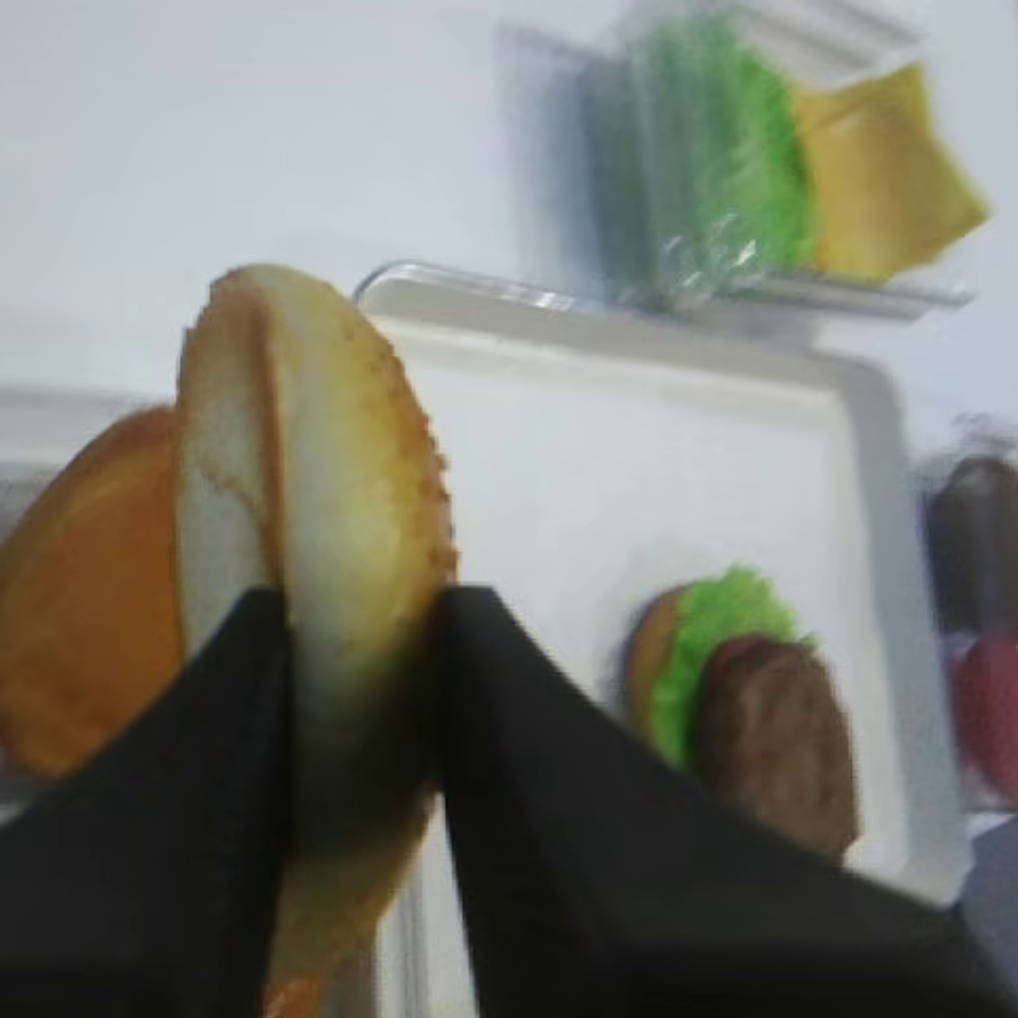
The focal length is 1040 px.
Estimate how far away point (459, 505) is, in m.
0.362
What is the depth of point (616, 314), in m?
0.389
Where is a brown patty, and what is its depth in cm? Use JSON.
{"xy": [770, 732], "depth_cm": 37.3}
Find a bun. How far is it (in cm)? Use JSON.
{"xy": [308, 486], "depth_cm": 10.9}
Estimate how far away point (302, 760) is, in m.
0.108
